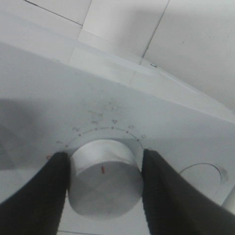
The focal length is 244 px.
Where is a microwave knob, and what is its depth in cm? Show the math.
Position in the image: (103, 188)
Edge pixels: (105, 139), (105, 218)
Apparent size = 218 − 139 = 79 px
Actual size ≈ 3.8 cm
Distance from the camera = focal length × actual size ÷ apparent size = 244 × 3.8 ÷ 79 = 11.7 cm
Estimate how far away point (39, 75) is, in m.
0.10
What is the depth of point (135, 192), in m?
0.12
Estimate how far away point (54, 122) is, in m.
0.12
